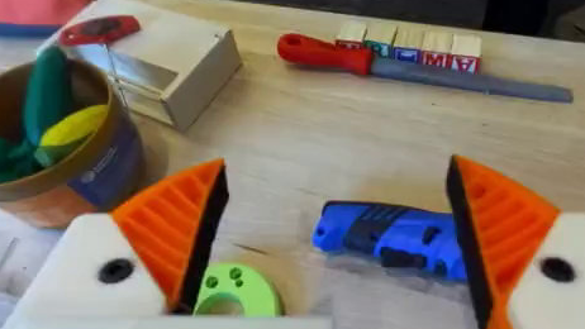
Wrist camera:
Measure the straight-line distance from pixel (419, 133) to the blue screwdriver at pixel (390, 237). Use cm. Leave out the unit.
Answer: 13.8
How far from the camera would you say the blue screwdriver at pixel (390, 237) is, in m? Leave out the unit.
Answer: 0.348
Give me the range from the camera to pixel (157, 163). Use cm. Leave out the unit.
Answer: 47.1
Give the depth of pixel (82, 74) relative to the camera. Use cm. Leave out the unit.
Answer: 42.5
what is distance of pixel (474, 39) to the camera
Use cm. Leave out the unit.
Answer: 46.3
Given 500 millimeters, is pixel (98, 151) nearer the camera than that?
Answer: yes
